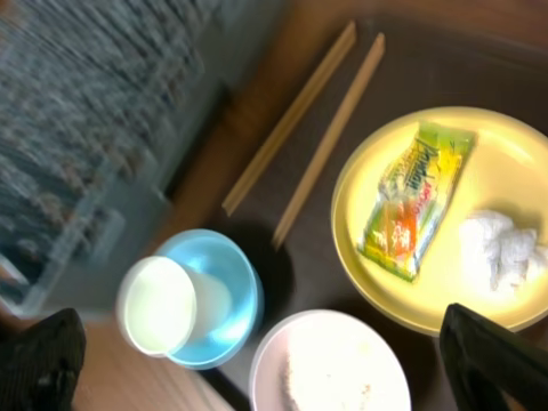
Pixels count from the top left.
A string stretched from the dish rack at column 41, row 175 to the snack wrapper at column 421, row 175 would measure 481 millimetres.
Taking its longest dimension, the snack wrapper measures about 136 millimetres.
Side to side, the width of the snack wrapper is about 59 millimetres.
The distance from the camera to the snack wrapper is 324 millimetres.
